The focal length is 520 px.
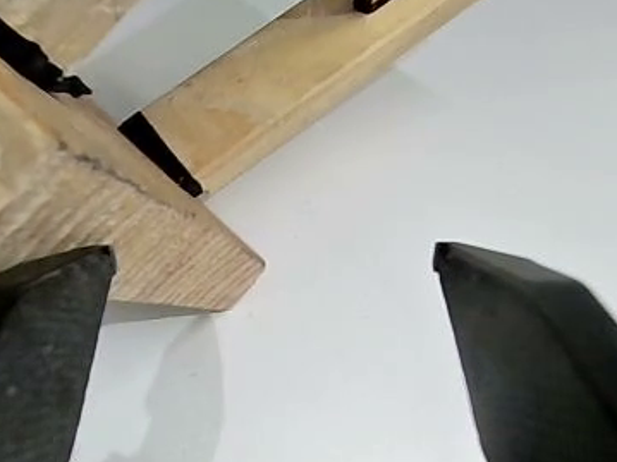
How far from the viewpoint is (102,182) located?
0.094 m

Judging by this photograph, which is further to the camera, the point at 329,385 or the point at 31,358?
the point at 329,385

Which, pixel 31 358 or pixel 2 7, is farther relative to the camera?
pixel 2 7

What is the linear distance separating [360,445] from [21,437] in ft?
0.409

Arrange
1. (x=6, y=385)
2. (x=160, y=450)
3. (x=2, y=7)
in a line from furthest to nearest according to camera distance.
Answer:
(x=160, y=450) → (x=2, y=7) → (x=6, y=385)

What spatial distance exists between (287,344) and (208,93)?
9.2cm

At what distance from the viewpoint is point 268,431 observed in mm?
169

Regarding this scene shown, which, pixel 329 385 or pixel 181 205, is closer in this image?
pixel 181 205

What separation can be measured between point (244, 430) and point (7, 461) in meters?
0.111

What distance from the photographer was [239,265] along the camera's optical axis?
17.1 cm

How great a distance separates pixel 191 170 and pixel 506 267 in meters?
0.115

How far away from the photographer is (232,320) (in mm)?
188

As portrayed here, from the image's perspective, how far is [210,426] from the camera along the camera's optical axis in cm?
16.7

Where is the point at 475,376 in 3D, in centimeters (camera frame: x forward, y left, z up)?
(8.9, -2.8, -2.5)

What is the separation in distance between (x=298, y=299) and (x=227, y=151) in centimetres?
6.3

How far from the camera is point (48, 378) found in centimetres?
7.5

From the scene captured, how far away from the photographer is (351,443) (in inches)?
6.74

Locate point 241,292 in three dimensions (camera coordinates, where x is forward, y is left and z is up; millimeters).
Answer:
(187, 24, -22)

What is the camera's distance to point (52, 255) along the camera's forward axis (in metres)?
0.094

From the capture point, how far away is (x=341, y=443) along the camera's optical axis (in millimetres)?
170

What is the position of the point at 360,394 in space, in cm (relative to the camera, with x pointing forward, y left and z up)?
(18.2, -1.8, -5.7)

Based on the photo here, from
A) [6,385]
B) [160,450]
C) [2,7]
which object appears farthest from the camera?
[160,450]
